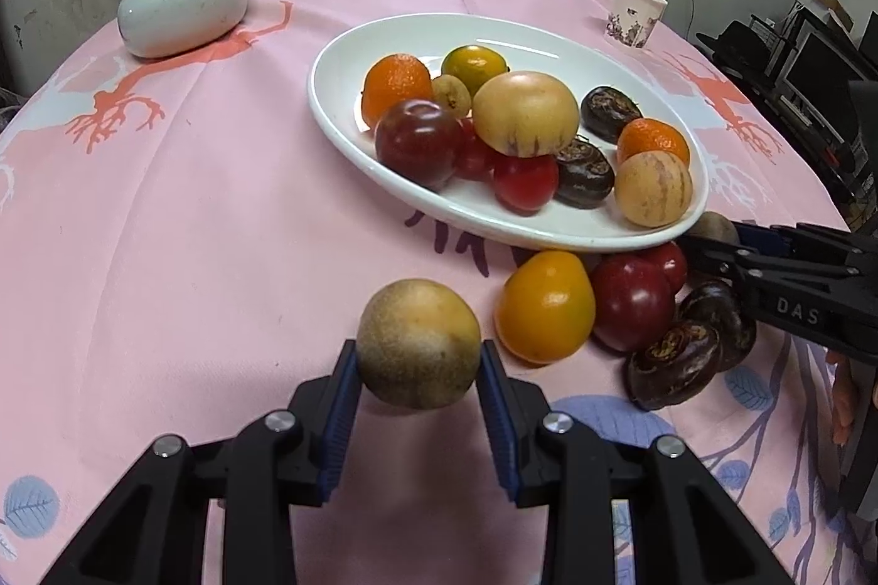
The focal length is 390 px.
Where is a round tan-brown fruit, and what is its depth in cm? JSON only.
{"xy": [418, 335], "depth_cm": 10.4}
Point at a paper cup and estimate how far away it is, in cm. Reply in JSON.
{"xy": [635, 12], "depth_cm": 33.2}
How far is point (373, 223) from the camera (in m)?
0.18
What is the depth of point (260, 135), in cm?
20.4
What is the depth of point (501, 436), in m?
0.08
